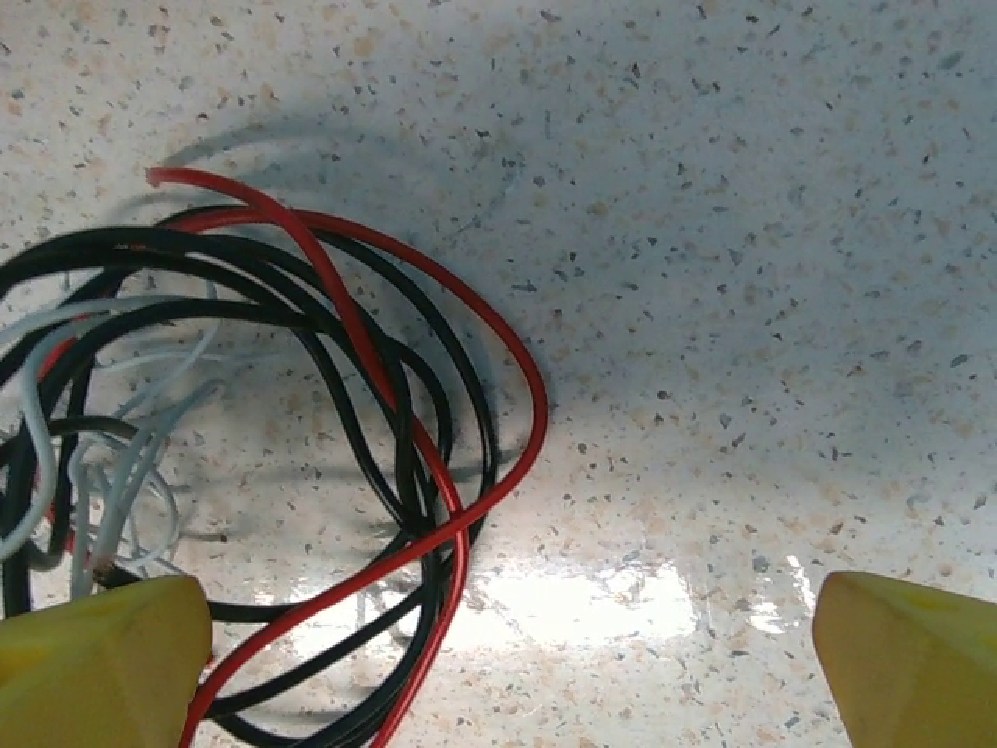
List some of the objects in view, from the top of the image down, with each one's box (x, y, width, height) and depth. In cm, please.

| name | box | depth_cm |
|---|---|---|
| red wire | [148, 168, 400, 580] | 12.4 |
| black wire | [0, 206, 498, 542] | 12.1 |

